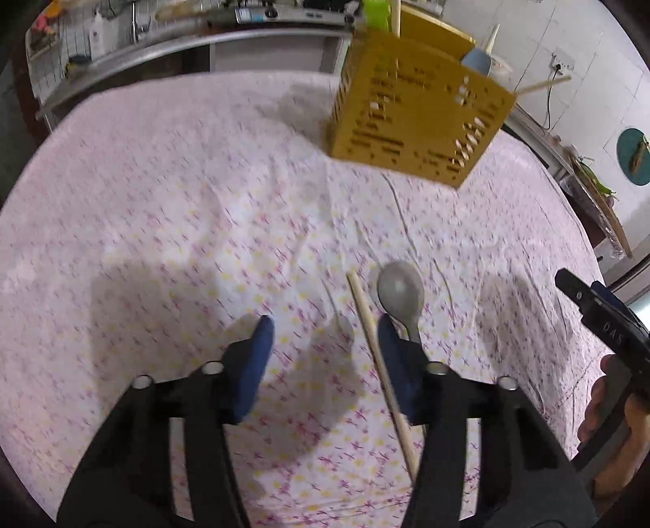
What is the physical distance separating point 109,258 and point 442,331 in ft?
0.80

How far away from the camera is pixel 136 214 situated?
0.492 ft

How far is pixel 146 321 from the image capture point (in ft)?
0.39

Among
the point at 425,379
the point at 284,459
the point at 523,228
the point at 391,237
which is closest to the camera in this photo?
the point at 425,379

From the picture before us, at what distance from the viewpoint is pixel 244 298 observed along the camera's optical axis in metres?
0.14

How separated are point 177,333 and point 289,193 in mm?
129

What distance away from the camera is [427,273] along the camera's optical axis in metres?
0.18

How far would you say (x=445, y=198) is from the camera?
232 mm

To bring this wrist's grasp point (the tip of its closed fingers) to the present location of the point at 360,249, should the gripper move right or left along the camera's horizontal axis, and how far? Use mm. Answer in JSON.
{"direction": "right", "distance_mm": 26}

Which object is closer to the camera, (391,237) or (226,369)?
(226,369)

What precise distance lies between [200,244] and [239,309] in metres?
0.05

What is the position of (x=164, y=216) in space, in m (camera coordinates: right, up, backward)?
(-0.118, 0.031, -0.155)

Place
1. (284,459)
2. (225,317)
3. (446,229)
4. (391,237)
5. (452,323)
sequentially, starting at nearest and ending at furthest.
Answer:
(284,459), (225,317), (452,323), (391,237), (446,229)

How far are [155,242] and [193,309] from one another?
0.06 metres

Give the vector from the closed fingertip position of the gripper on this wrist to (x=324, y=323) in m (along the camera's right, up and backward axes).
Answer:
(0.000, -0.003, -0.016)

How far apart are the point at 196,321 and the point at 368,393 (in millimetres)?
108

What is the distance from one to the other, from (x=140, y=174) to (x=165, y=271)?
10.8cm

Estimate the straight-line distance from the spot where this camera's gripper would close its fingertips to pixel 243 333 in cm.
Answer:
4.6

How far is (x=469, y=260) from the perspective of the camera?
0.20 m

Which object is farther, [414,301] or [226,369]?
[414,301]

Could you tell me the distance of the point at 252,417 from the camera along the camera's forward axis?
0.361 ft

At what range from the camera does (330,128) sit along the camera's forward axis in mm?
241

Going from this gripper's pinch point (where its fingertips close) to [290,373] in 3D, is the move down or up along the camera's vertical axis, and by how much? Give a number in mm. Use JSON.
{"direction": "down", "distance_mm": 28}

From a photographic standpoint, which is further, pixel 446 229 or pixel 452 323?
pixel 446 229

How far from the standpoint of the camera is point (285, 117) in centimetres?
24.3

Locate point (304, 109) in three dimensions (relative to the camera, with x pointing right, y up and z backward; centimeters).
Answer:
(-2.4, 17.9, -26.1)

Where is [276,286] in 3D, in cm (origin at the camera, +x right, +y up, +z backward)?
(-3.0, -1.7, -15.1)
